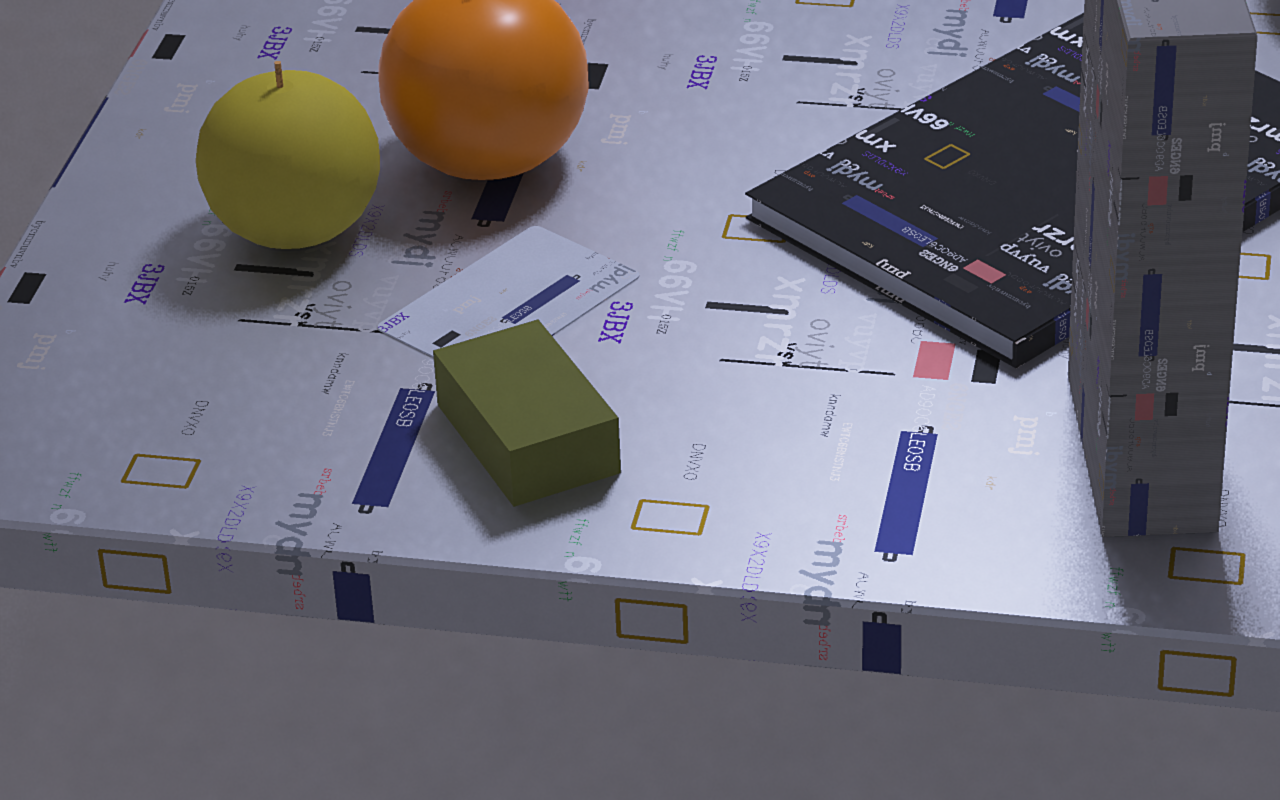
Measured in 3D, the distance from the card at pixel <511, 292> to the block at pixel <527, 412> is 0.11 m.
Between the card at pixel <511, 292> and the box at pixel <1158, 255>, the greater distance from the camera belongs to the card.
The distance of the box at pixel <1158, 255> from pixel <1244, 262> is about 0.20 m.
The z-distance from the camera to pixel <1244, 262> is 1.29 m.
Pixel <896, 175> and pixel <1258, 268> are 0.14 m apart.
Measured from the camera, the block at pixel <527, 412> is 1.19 m away.
